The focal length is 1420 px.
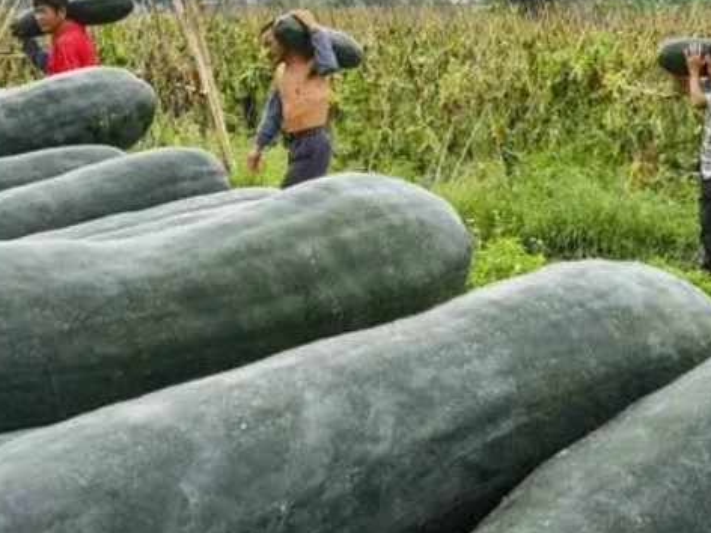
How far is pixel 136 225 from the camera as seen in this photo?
10.1ft

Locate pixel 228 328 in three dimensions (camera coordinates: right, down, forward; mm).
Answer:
(-226, 112, 2536)

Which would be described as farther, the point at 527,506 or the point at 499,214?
the point at 499,214

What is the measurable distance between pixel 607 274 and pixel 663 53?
10425 mm

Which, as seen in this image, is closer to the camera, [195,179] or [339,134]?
[195,179]

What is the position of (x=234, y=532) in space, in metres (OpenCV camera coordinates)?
(-0.16, 0.36, 1.90)

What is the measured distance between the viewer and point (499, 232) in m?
12.1

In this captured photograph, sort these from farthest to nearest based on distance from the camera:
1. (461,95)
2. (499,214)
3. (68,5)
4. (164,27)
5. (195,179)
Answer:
(164,27)
(461,95)
(499,214)
(68,5)
(195,179)

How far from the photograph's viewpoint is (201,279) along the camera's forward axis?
2560 millimetres

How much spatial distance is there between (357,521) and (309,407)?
7.0 inches

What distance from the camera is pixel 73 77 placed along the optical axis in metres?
4.21

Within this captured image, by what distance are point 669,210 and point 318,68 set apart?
4659 millimetres

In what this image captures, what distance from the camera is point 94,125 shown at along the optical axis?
415 cm

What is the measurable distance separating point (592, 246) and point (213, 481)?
435 inches

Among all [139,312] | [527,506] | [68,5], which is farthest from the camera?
[68,5]

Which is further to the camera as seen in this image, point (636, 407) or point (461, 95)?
point (461, 95)

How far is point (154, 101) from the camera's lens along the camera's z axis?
4361 millimetres

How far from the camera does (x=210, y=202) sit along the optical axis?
128 inches

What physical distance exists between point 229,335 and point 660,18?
987 inches

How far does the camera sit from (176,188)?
11.6 ft

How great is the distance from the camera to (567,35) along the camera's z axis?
22.6 m

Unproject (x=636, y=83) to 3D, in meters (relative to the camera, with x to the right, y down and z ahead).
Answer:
(3.37, -2.19, 16.97)

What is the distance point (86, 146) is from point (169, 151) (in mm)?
436
